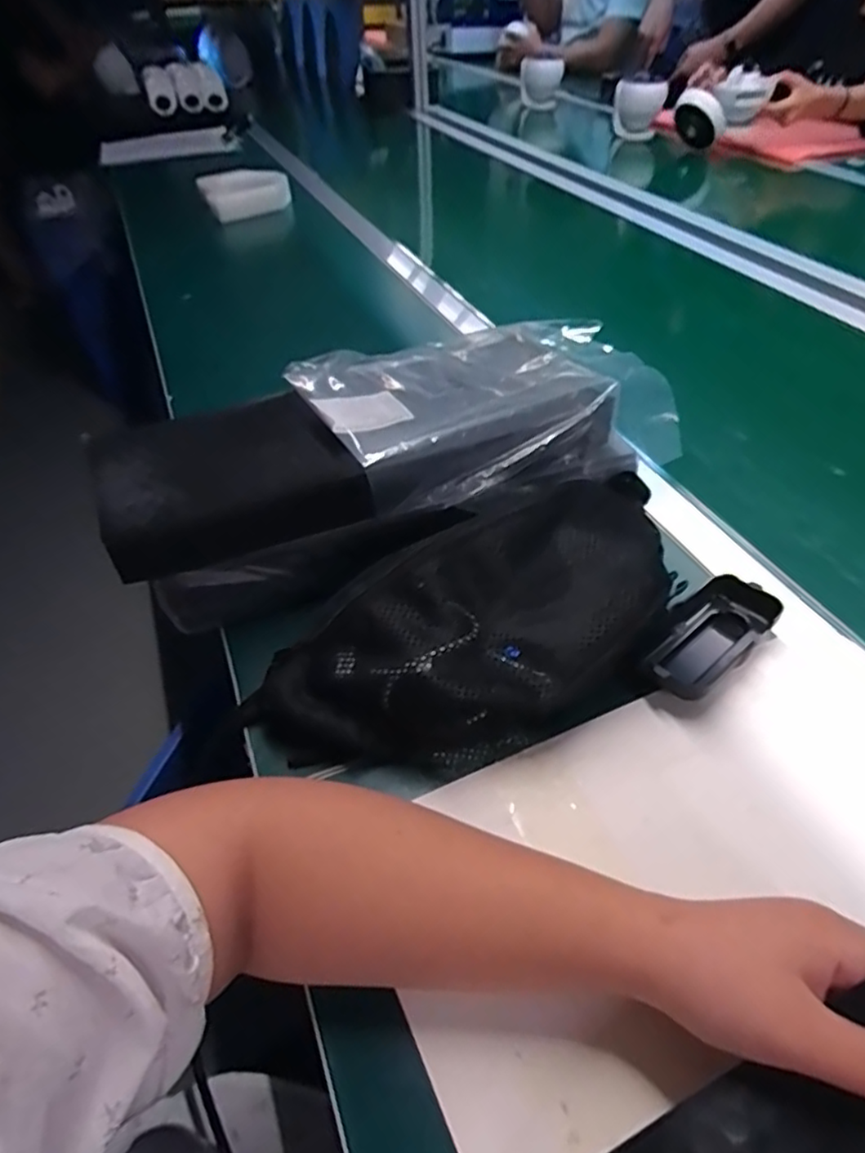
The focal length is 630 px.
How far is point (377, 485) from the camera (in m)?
0.445
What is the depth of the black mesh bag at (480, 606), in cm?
38.1
